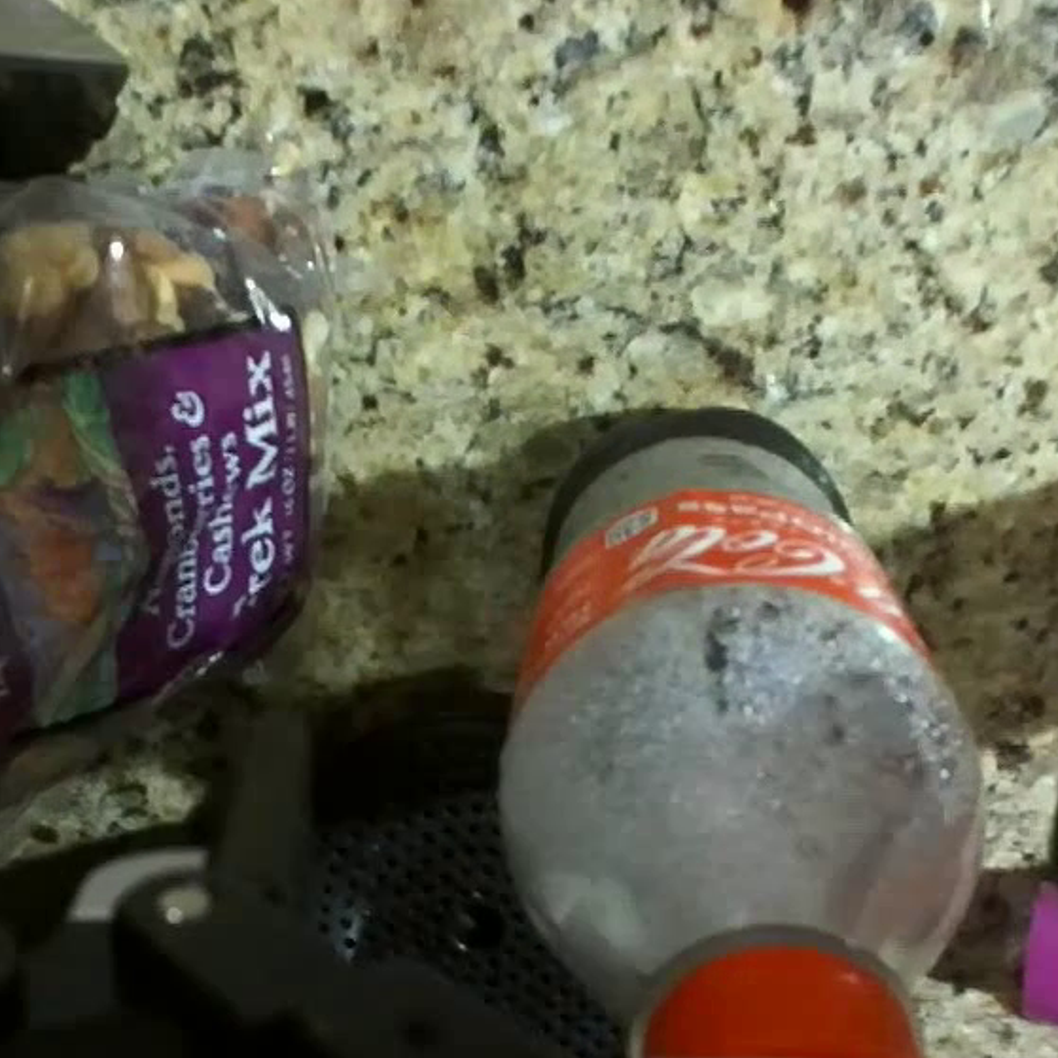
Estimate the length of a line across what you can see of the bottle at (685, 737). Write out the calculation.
Real size ≈ 6.4 cm
Opposite edges: (507, 739), (969, 735)
Apparent size = √((969 - 507)² + (739 - 735)²) = 462 px
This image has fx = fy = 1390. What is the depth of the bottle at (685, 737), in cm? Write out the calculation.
Depth = focal length · real size / apparent size = 1390 · 6.4 / 462 = 19.3 cm
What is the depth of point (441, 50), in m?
0.314
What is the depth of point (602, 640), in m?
0.200
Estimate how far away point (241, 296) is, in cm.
27.6
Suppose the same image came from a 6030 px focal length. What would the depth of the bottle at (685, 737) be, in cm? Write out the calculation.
Depth = focal length · real size / apparent size = 6030 · 6.4 / 462 = 83.5 cm
